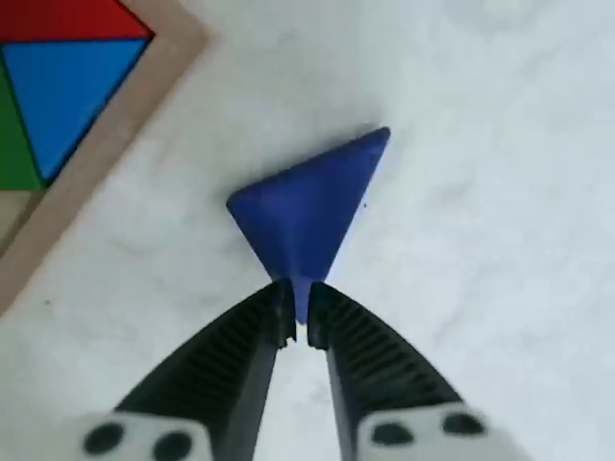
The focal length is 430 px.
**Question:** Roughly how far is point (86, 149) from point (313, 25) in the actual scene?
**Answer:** Straight-line distance, point (86, 149) to point (313, 25): 6.5cm.

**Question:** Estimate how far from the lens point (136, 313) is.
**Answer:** The image puts point (136, 313) at a depth of 14.6cm.

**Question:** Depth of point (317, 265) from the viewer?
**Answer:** The estimated depth of point (317, 265) from the camera is 12.5cm.

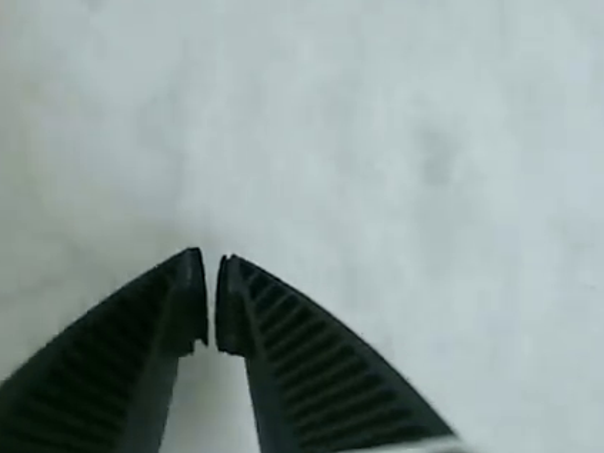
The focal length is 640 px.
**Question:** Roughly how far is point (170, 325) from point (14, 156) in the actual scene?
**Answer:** Straight-line distance, point (170, 325) to point (14, 156): 5.4cm.

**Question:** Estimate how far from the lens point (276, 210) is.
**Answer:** The image puts point (276, 210) at a depth of 12.9cm.

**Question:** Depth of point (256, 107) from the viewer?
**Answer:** The estimated depth of point (256, 107) from the camera is 13.0cm.

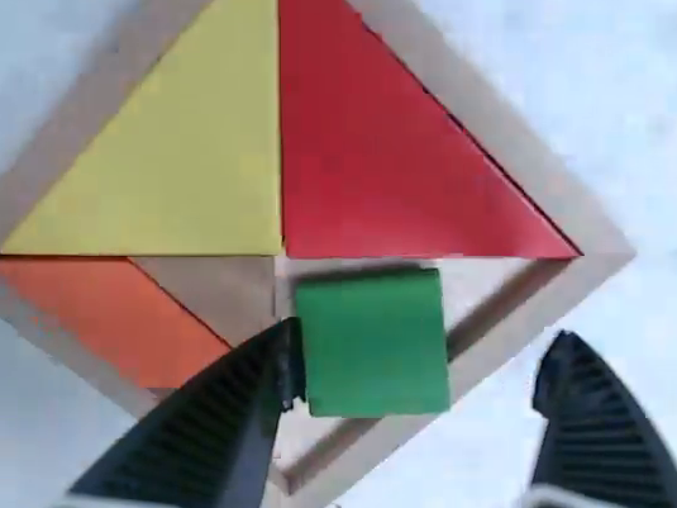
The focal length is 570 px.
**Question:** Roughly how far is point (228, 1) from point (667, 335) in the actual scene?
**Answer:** Straight-line distance, point (228, 1) to point (667, 335): 13.2cm.

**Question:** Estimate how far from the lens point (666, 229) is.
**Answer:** The image puts point (666, 229) at a depth of 13.8cm.

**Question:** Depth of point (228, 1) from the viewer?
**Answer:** The estimated depth of point (228, 1) from the camera is 11.5cm.

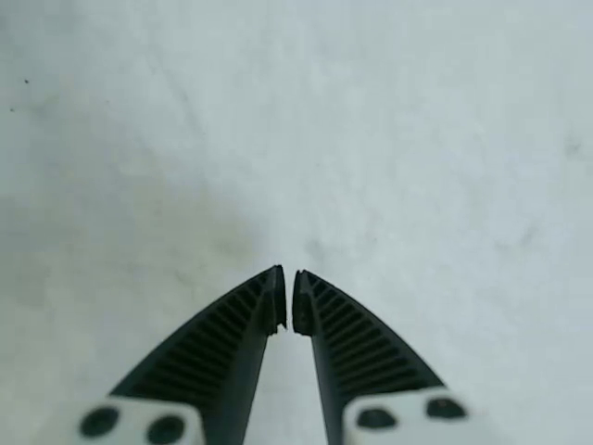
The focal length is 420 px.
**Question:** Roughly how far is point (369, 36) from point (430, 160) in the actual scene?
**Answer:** Straight-line distance, point (369, 36) to point (430, 160): 4.5cm.

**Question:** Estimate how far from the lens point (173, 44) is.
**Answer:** The image puts point (173, 44) at a depth of 13.3cm.

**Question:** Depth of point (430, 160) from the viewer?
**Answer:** The estimated depth of point (430, 160) from the camera is 14.0cm.

